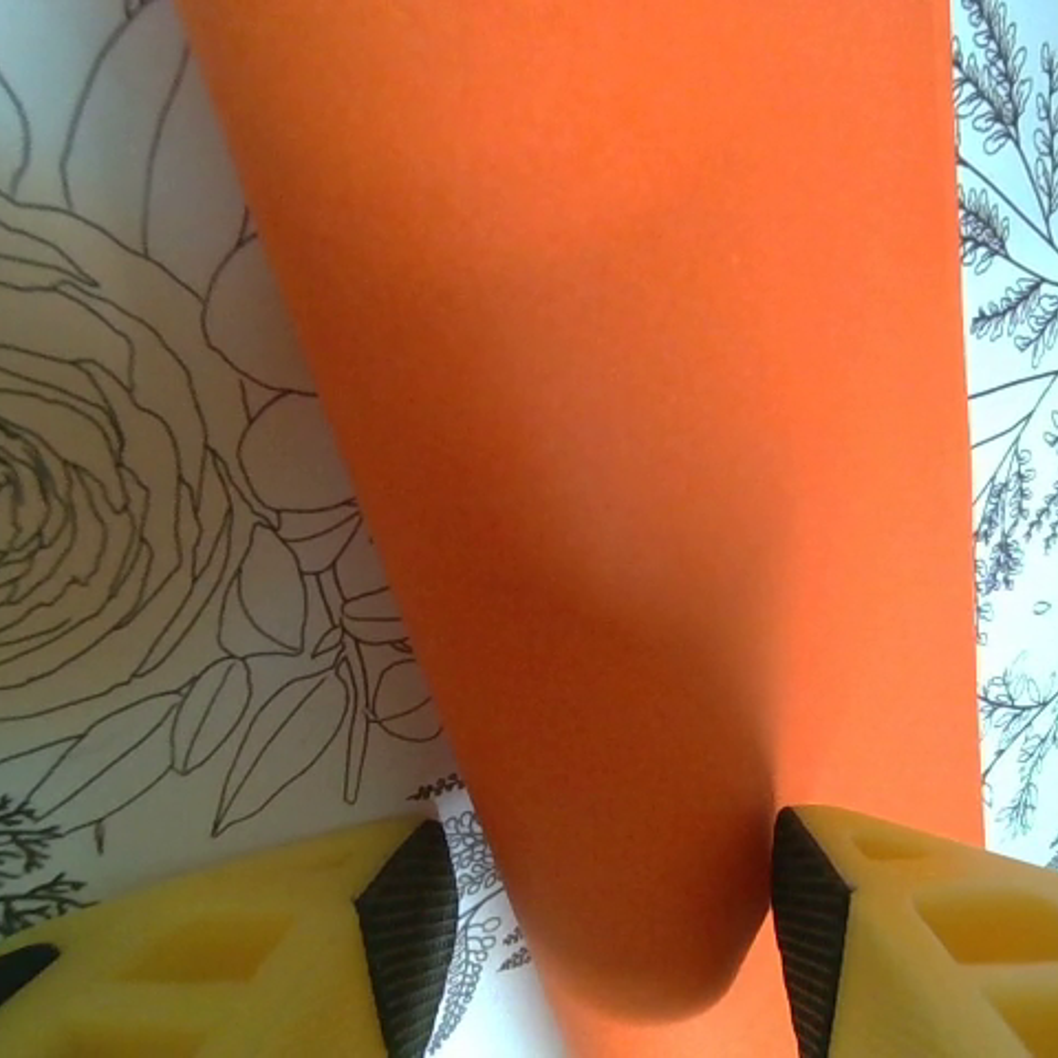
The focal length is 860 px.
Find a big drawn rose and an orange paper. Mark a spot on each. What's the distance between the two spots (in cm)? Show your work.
Big drawn rose: at (67, 523), depth ≈ 6.6 cm
Orange paper: at (616, 254), depth ≈ 7.7 cm
Difference in the image plane ≈ 4.9 cm
Depth difference = 7.7 − 6.6 = 1.1 cm
Distance = √(difference in the image plane² + depth difference²) = √(4.9² + 1.1²) = 5.0 cm
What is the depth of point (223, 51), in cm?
6.2
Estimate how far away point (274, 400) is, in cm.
7.3
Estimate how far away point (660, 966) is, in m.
0.102
